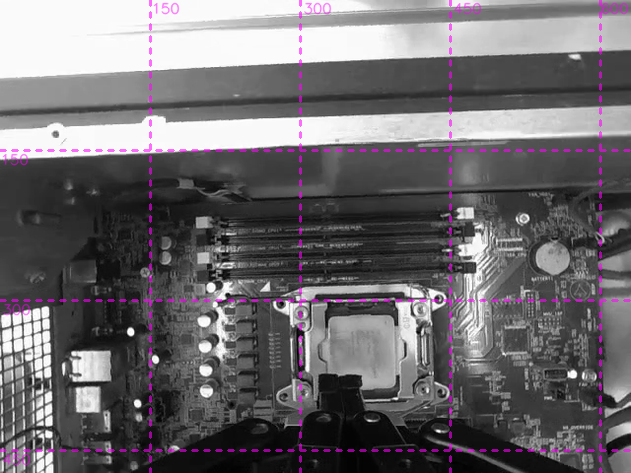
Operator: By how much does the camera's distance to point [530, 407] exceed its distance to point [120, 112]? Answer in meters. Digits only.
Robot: 0.142
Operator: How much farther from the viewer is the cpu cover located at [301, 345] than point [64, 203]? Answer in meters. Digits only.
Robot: 0.058
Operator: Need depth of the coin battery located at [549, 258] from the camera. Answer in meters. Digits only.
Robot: 0.226
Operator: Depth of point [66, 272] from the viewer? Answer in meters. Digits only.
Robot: 0.212
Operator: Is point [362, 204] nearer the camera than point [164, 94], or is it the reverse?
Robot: point [164, 94]
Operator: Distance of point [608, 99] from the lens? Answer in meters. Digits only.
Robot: 0.085
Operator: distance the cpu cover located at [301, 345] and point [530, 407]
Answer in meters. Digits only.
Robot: 0.142
